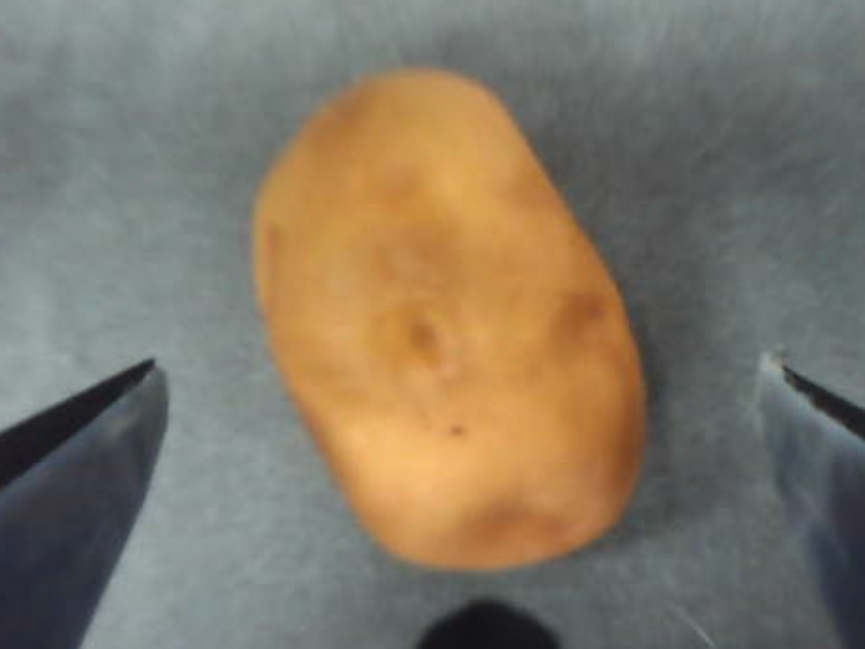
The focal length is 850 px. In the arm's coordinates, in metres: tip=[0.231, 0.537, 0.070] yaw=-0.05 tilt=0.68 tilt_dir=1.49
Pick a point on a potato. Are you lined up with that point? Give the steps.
Potato: pixel (445, 324)
Going straight down, the gripper lands at: (476, 381)
Error right in the image ≈ -0.004 m
Error up in the image ≈ 0.009 m
Image right, in the arm's axes = (cos(yaw), sin(yaw)) = (cos(-0.05), sin(-0.05)) = (0.999, -0.050)
Image up, in the arm's axes = (-sin(yaw), cos(yaw)) = (0.050, 0.999)
Move = error right × image right + error up × image up = -0.004 × (0.999, -0.050) + 0.009 × (0.050, 0.999) = (-0.004, 0.009) m
Goal = tip + move = (0.231, 0.537) + (-0.004, 0.009) = (0.227, 0.546) m
Distance to move = √((-0.004)² + 0.009²) = 0.010 m
Lined up (within 0.02 m)? 0.010 < 0.02, so yes
